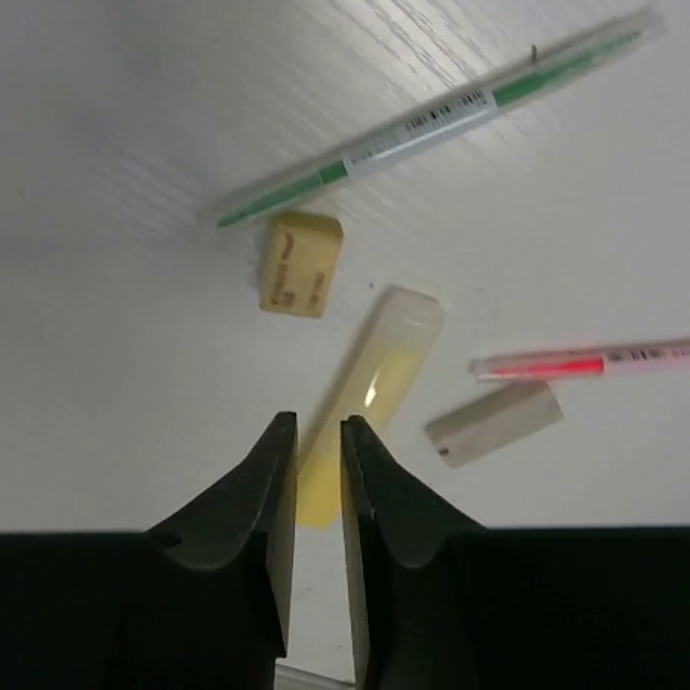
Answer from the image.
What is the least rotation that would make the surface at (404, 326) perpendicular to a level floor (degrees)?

86

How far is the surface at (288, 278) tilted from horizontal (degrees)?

3

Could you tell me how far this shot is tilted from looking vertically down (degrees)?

37

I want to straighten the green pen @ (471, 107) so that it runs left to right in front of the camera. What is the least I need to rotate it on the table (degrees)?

23

